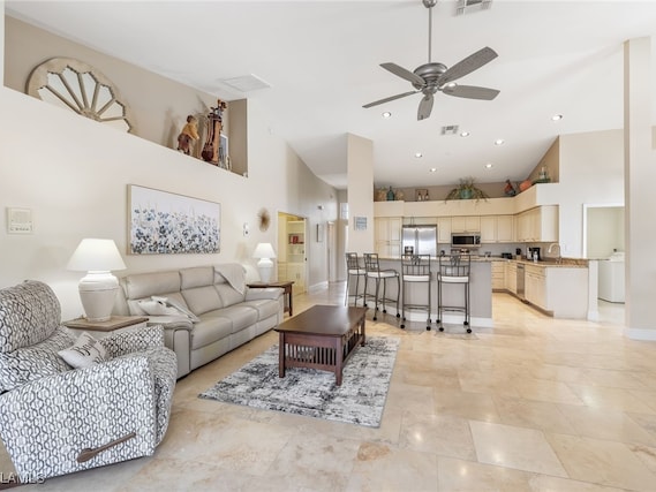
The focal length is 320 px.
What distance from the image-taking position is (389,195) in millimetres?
8817

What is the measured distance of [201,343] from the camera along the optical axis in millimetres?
3154

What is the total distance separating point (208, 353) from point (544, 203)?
6743 millimetres

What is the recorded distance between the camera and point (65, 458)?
1.70 m

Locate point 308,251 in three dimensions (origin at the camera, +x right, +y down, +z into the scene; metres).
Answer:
(-0.50, 0.15, 8.20)

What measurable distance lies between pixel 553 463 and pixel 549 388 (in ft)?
3.73

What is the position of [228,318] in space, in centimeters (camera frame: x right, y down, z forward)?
(-112, 82, 361)

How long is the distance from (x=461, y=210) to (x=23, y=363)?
8.61 m

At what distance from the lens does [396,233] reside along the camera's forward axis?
28.4 feet

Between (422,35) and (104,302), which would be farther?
(422,35)

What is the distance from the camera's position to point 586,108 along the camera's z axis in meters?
5.36

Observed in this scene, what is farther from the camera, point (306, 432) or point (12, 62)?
point (12, 62)

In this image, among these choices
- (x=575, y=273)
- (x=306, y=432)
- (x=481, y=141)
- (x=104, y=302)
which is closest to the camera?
(x=306, y=432)

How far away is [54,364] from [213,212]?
3.24m

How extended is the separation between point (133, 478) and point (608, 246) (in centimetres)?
969

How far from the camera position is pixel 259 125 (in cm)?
595

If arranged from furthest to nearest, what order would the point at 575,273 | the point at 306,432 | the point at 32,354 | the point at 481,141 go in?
the point at 481,141
the point at 575,273
the point at 306,432
the point at 32,354

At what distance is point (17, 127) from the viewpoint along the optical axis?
2.60 m

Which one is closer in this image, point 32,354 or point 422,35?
point 32,354

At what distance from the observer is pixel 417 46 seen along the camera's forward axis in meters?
3.63

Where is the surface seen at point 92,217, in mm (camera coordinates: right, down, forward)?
(-2336, -286, 3197)

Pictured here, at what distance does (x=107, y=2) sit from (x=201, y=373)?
3.56m

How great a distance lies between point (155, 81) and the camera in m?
4.23
